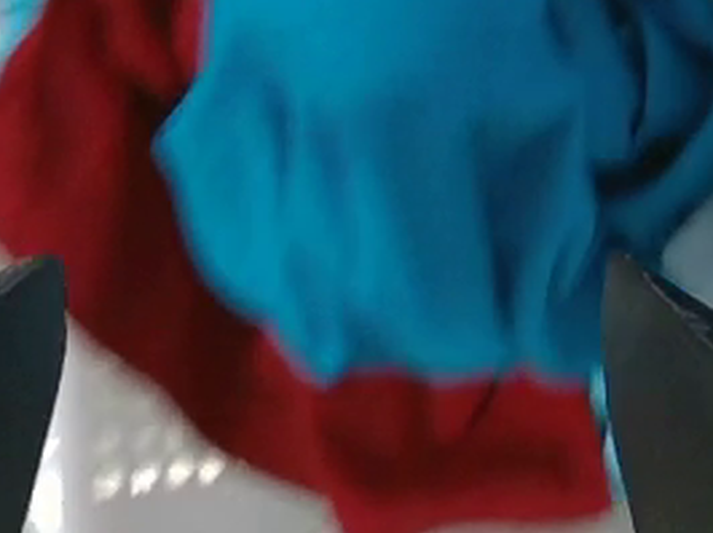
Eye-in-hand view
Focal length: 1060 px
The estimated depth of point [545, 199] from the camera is 20.0 cm.
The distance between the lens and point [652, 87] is 21.4 cm.
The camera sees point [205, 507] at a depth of 31.8 cm.
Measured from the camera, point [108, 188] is 30.0 cm away.
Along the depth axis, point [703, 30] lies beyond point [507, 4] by 4.1 cm.
